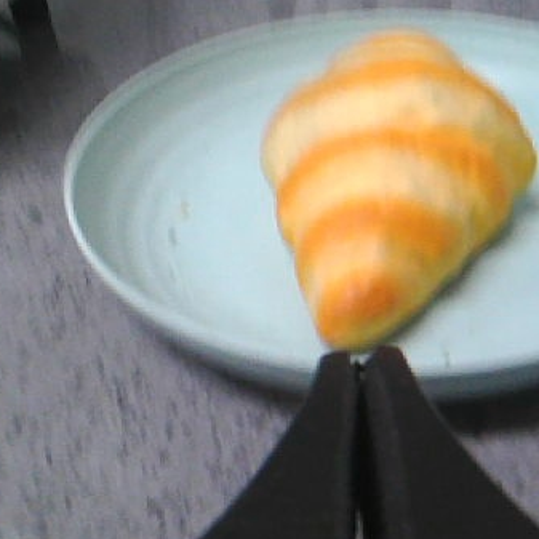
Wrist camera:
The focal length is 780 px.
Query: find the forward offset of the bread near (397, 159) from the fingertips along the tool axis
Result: Only counting the approach direction, the bread near (397, 159) is forward of the fingertip plane by 10 centimeters.
